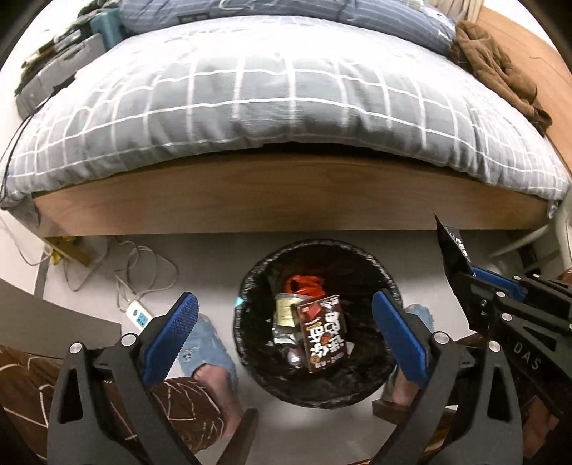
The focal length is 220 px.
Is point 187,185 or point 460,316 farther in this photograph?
point 460,316

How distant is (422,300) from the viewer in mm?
571

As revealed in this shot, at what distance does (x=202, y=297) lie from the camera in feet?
1.884

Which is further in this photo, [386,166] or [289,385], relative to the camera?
[289,385]

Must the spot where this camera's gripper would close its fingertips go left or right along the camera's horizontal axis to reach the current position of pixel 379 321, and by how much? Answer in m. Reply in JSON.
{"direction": "right", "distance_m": 0.050}

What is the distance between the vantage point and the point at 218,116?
0.172 m

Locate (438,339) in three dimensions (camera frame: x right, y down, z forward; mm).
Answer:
(60, 41, 63)

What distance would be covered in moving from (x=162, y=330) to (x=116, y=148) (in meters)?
0.214

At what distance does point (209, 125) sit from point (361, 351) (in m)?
0.451

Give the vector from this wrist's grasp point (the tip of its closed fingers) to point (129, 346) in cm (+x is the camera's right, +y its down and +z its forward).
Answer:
(-5.8, 0.7, -7.0)

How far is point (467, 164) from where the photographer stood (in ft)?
0.673

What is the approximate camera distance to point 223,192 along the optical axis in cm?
28.2

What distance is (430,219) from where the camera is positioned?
0.362 meters

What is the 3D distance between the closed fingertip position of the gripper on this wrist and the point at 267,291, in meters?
0.250

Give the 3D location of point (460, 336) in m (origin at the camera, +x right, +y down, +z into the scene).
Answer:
(0.607, 0.347, 0.514)

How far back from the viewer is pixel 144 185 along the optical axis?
9.88 inches

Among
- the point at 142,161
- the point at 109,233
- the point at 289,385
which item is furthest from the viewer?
the point at 109,233

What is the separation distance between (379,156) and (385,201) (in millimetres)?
88

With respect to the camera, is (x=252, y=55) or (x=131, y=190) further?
(x=131, y=190)

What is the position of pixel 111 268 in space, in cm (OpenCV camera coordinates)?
(-60.3, 11.7, 59.1)

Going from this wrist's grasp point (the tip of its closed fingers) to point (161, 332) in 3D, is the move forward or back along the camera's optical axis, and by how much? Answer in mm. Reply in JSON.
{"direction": "back", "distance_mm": 58}

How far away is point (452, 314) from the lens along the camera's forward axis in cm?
54.6

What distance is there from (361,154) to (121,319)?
760 millimetres

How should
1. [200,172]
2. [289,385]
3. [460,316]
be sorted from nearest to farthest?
[200,172]
[289,385]
[460,316]

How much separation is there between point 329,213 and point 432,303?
1.731 feet

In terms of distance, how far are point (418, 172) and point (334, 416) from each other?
2.031 ft

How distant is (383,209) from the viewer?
0.328 metres
